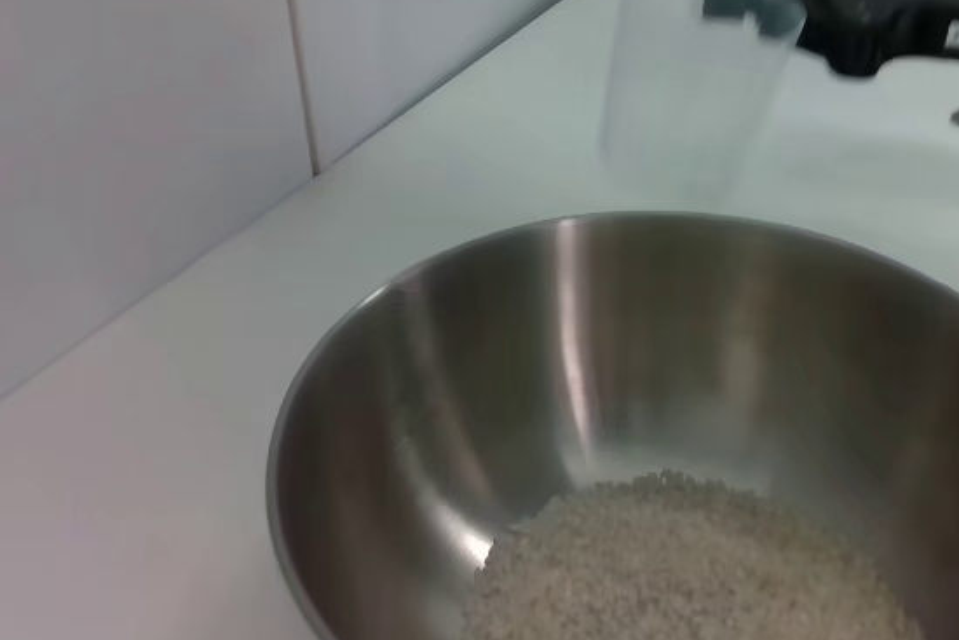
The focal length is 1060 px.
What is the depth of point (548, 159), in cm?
59.5
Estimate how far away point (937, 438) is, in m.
0.334
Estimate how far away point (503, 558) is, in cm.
35.7
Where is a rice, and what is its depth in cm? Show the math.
Location: (698, 578)
Endpoints: (483, 572), (876, 572)
Apparent size = 876 - 483 = 393 px
Actual size ~ 12.6 cm
Distance from the camera = focal length * actual size / apparent size = 1060 * 12.6 / 393 = 34.0 cm
